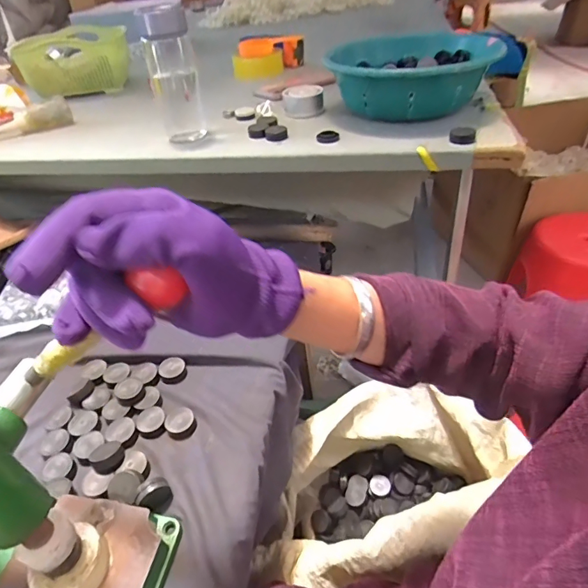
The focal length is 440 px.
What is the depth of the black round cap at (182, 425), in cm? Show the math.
Opposite edges: (180, 407), (180, 440)
Actual size ≈ 3.7 cm
Size in the image = 440 - 407 = 33 px
Depth = focal length * actual size / size in the image = 440 * 3.7 / 33 = 49.3 cm
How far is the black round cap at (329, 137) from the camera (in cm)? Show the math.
Opposite edges: (316, 138), (339, 135)
Actual size ≈ 3.4 cm
Size in the image = sqrt((339 - 316)^2 + (138 - 135)^2) = 23 px
Depth = focal length * actual size / size in the image = 440 * 3.4 / 23 = 65.0 cm
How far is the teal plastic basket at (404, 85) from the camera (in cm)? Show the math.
Opposite edges: (324, 66), (506, 50)
Actual size ≈ 28.7 cm
Size in the image = sqrt((506 - 324)^2 + (66 - 50)^2) = 183 px
Depth = focal length * actual size / size in the image = 440 * 28.7 / 183 = 69.0 cm
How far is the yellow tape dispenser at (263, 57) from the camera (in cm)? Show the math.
Opposite edges: (232, 59), (303, 56)
Actual size ≈ 16.9 cm
Size in the image = sqrt((303 - 232)^2 + (59 - 56)^2) = 71 px
Depth = focal length * actual size / size in the image = 440 * 16.9 / 71 = 104.7 cm
